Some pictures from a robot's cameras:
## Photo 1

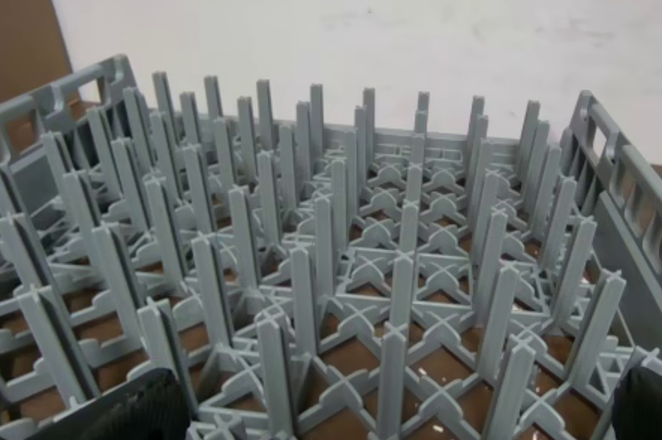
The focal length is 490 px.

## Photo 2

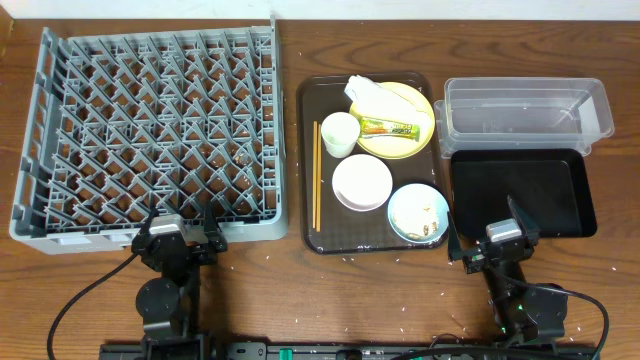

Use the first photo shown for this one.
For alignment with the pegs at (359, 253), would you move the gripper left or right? Left.
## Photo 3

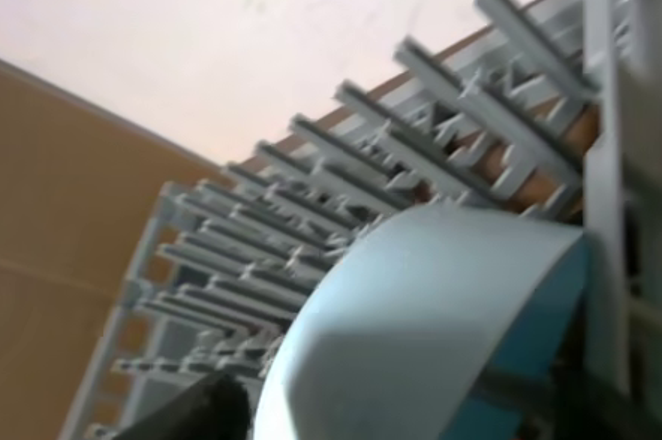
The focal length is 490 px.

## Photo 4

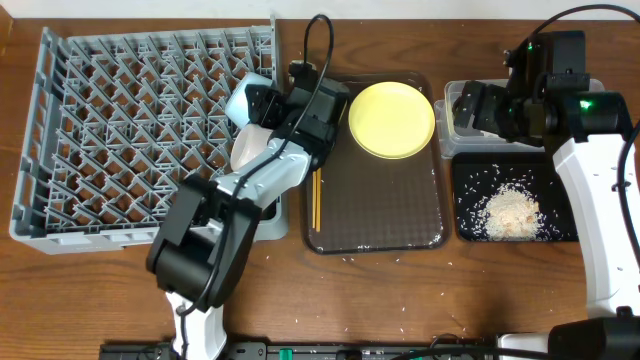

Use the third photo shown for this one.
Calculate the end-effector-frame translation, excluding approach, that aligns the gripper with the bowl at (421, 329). 0.6 centimeters right and 1.2 centimeters up.
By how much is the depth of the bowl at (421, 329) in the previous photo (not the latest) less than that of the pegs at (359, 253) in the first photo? 27.5 centimeters.
